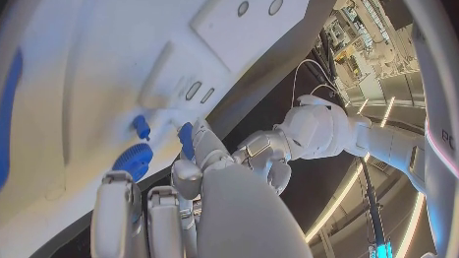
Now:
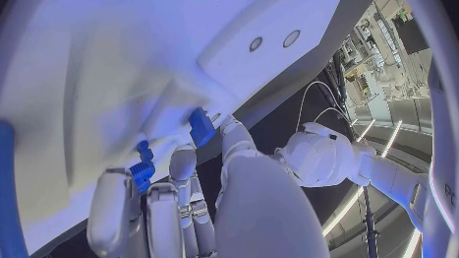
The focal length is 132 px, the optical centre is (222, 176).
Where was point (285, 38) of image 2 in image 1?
[270, 5]
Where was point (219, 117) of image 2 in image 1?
[214, 93]
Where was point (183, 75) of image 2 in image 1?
[177, 39]
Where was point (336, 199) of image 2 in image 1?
[335, 181]
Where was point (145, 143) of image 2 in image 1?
[142, 118]
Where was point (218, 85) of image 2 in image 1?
[211, 54]
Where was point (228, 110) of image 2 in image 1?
[222, 86]
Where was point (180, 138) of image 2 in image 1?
[177, 116]
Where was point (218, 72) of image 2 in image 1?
[210, 36]
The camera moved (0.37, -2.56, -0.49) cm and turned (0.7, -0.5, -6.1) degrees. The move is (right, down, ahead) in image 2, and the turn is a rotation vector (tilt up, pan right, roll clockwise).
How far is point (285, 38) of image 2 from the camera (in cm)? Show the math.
In image 1: (270, 5)
Lens distortion: too large to triangulate
Estimated depth ≈ 8.9 cm
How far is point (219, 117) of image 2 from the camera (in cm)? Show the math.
In image 1: (214, 93)
Lens distortion: too large to triangulate
Estimated depth ≈ 18.3 cm
